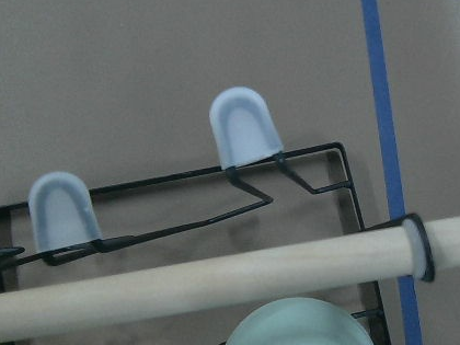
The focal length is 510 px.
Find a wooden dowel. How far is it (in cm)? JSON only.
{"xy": [377, 254], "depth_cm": 14.0}
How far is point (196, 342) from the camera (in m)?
0.316
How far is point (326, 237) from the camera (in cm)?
32.2
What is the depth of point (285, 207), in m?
0.324
